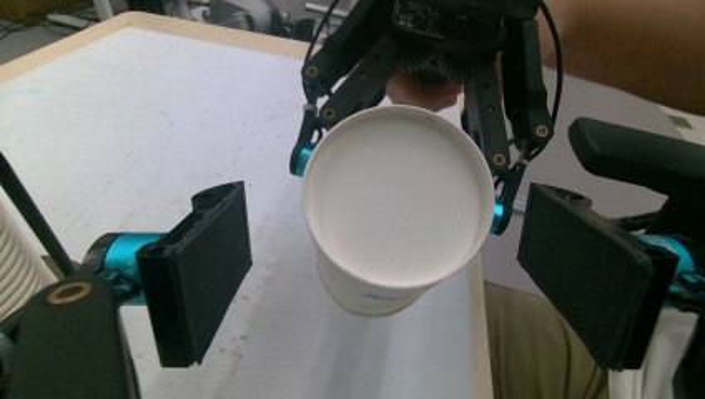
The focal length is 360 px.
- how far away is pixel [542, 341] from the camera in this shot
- Approx. 32.9 cm.
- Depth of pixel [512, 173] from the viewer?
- Approx. 15.6 cm.
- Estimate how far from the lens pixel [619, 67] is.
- Approx. 26.1 cm.
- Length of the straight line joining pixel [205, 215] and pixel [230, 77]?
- Approx. 42.2 cm.
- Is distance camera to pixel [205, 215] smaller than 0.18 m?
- Yes.
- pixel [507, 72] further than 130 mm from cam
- Yes.
